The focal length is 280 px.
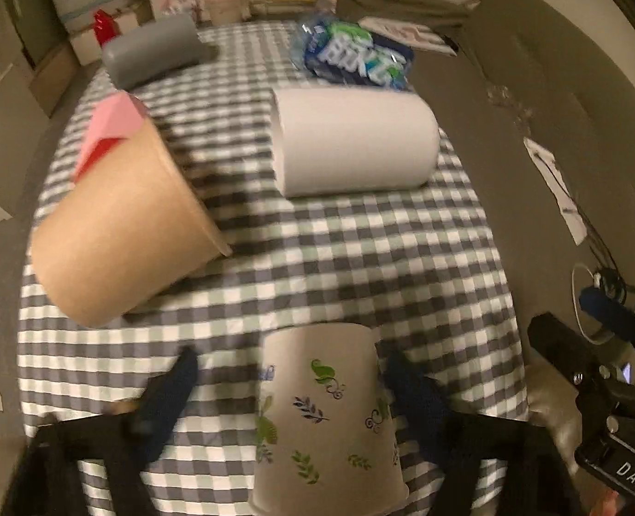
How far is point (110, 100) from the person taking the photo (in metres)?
0.151

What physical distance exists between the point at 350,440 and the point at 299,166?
0.128 meters

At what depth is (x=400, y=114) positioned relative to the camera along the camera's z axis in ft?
0.470

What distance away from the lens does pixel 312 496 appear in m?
0.070

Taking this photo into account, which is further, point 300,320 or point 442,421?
point 300,320

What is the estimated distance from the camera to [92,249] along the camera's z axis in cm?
8.9

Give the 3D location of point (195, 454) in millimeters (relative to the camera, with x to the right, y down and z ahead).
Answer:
(-66, 108, 119)

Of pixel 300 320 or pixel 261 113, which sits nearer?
pixel 300 320

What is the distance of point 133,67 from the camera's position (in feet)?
0.630

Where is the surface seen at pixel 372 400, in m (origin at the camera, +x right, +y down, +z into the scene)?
(0.022, 0.054, 0.097)

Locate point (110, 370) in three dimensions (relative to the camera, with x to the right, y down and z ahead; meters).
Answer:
(-0.124, 0.067, 0.128)

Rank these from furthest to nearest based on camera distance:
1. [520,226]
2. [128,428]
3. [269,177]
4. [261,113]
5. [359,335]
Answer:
[520,226] → [261,113] → [269,177] → [359,335] → [128,428]

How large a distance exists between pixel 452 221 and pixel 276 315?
146 millimetres

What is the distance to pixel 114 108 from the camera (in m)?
0.140

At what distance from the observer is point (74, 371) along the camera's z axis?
121mm

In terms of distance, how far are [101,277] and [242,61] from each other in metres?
0.277

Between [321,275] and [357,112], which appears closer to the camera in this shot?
[357,112]

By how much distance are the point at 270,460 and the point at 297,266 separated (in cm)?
11.0

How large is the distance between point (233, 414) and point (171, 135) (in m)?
0.215

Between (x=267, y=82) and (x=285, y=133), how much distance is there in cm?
15.8

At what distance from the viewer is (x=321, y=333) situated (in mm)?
107

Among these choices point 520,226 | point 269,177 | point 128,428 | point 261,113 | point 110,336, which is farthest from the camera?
point 520,226

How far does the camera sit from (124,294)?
4.23 inches
